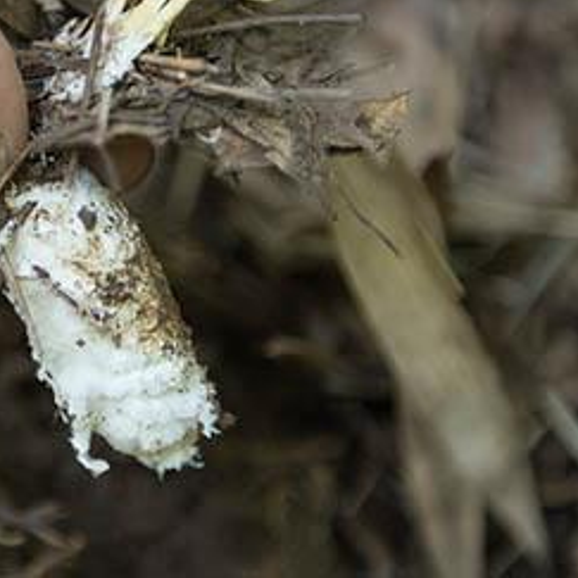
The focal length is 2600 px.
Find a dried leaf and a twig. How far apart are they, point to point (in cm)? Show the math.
Dried leaf: at (431, 346), depth ≈ 43.8 cm
Twig: at (269, 22), depth ≈ 40.2 cm
Difference across the image ≈ 6.1 cm
Depth difference = 43.8 − 40.2 = 3.6 cm
Straight-line distance = √(difference across the image² + depth difference²) = √(6.1² + 3.6²) = 7.1 cm
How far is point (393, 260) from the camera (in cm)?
42.5
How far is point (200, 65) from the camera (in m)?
0.388
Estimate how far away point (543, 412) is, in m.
0.463
